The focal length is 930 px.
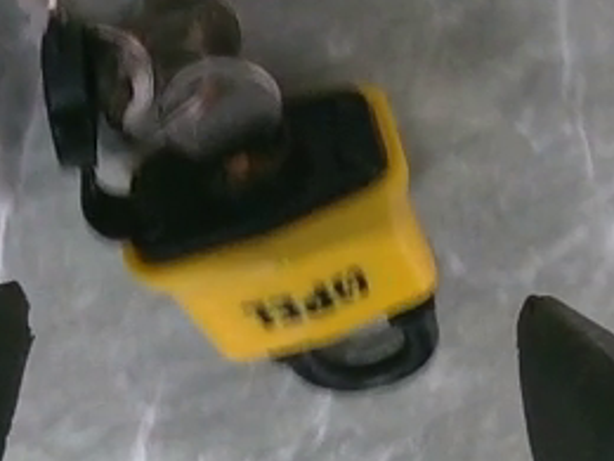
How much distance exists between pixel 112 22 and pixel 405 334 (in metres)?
0.09

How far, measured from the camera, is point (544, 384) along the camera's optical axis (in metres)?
0.14

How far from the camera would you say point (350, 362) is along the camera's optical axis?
0.678 ft

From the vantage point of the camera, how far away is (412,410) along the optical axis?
0.23 meters

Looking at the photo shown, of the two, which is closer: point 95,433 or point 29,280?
point 29,280

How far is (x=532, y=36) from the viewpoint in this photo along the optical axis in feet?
0.55

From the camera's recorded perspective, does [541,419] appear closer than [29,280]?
Yes

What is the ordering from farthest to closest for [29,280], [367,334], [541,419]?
[367,334] > [29,280] > [541,419]

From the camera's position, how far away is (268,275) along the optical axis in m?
0.15

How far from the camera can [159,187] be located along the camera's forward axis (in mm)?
151

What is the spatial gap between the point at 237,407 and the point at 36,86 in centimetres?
9.6

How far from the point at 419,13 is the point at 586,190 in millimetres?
61

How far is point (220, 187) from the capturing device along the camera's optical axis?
14.9 cm

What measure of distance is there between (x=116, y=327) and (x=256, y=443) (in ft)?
0.18

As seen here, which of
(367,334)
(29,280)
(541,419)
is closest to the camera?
(541,419)

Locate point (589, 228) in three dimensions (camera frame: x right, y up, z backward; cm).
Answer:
(6.2, 0.1, -20.4)

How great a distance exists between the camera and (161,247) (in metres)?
0.15

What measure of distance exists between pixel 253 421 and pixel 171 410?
0.02 metres

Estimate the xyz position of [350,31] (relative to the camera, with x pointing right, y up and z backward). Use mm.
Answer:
(8, 34, -159)

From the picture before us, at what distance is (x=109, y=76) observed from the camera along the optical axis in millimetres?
140

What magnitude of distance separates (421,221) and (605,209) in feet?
0.14

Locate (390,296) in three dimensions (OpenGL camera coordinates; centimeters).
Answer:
(1.5, -1.2, -16.5)
